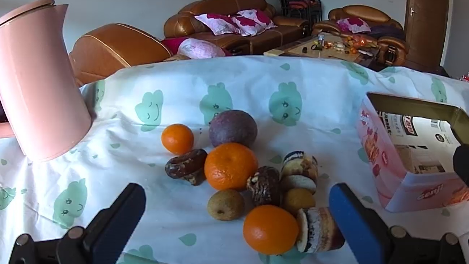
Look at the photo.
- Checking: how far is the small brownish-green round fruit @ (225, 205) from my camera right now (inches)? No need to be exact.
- roughly 6in
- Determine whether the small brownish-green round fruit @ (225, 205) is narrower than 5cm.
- yes
